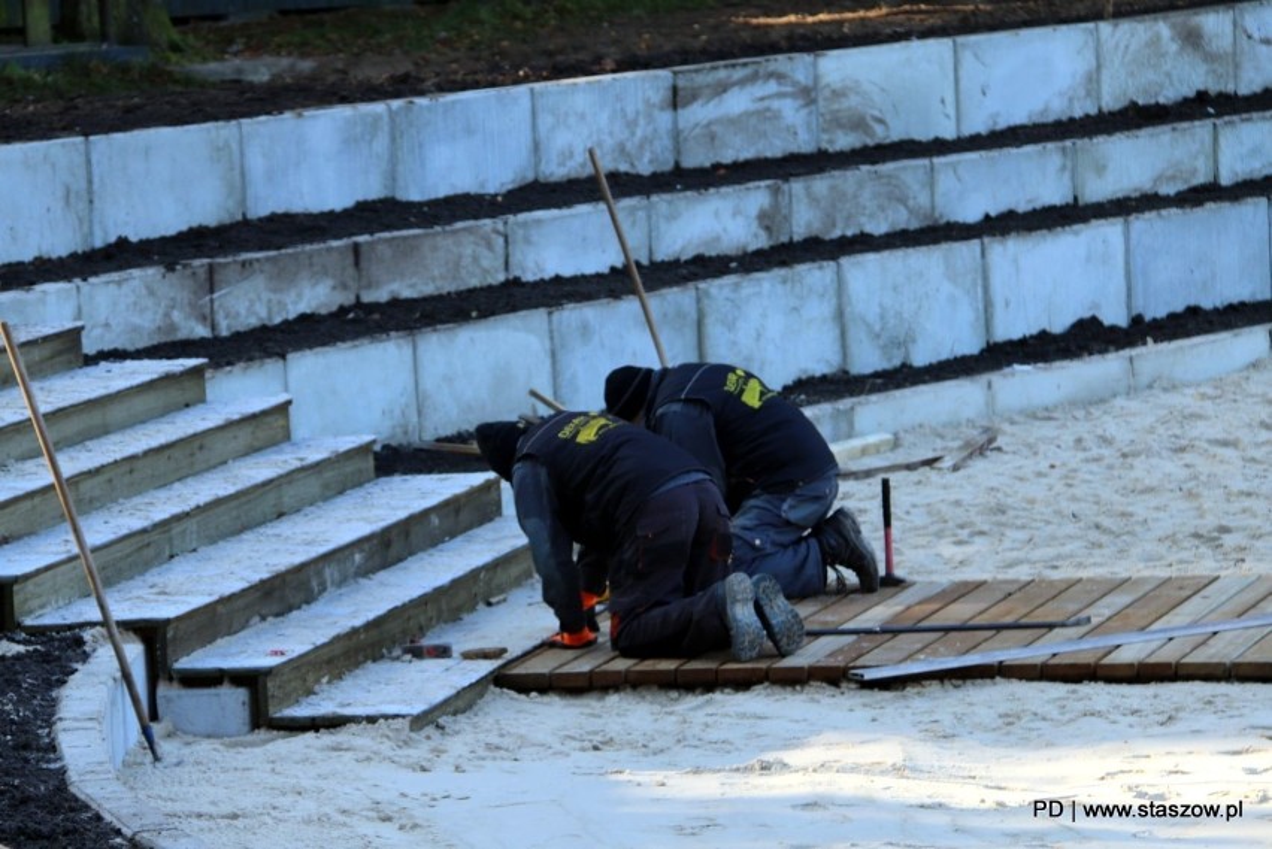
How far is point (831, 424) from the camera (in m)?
22.484
